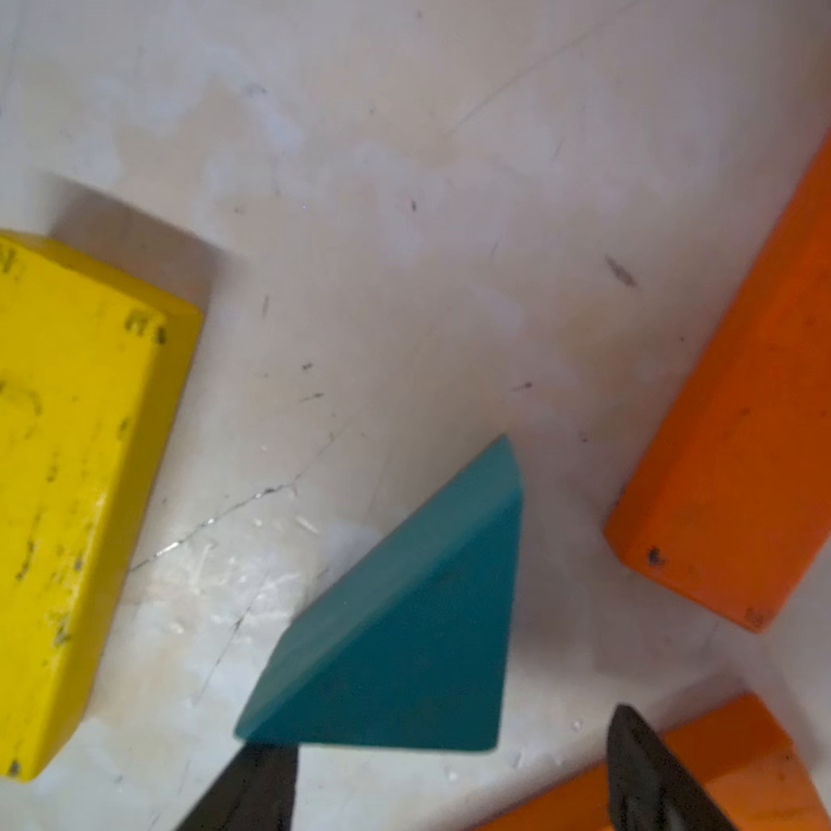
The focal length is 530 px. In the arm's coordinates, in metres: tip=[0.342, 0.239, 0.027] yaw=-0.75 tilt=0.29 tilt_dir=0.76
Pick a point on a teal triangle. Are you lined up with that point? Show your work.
Teal triangle: at (402, 624)
Spot straight below the gripper: (439, 687)
Gap right in the picture ≈ -0.005 m
Gap up in the picture ≈ 0.028 m
Picture right, in the arm's axes = (cos(yaw), sin(yaw)) = (cos(-0.75), sin(-0.75)) = (0.732, -0.682)
Picture up, in the arm's axes = (-sin(yaw), cos(yaw)) = (0.682, 0.732)
Move = gap right × picture right + gap up × picture up = -0.005 × (0.732, -0.682) + 0.028 × (0.682, 0.732) = (0.015, 0.024) m
Target = tip + move = (0.342, 0.239) + (0.015, 0.024) = (0.357, 0.263) m
Distance to move = √(0.015² + 0.024²) = 0.028 m
Lined up (within 0.02 m)? 0.028 ≥ 0.02, so no
